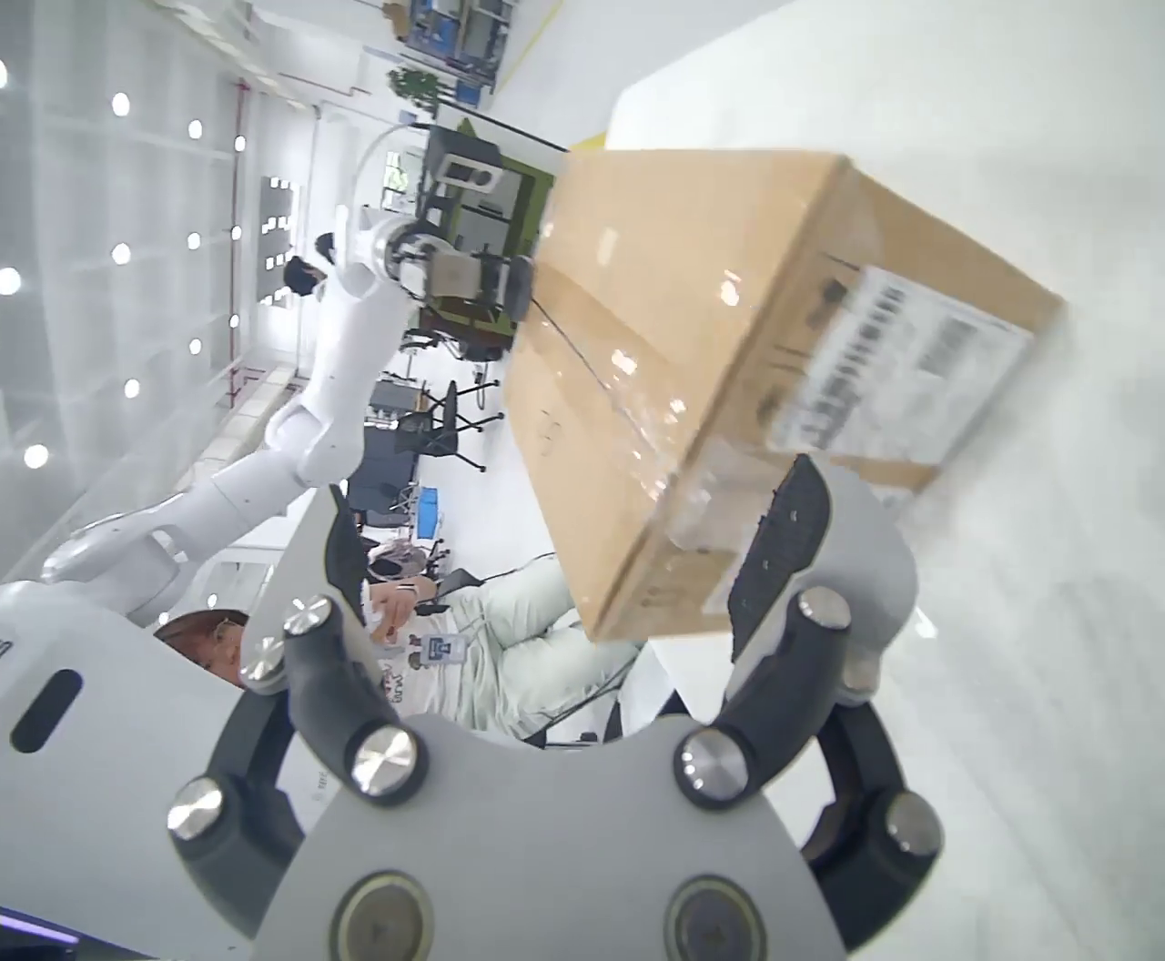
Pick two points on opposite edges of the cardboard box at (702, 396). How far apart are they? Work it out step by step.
Real span: about 23.2 cm
Endpoints: (571, 591), (857, 170)
Span in the image = sqrt((857 - 571)^2 + (591 - 170)^2) = 509 px
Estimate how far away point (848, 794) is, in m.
0.065
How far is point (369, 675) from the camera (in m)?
0.074
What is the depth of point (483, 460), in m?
3.483
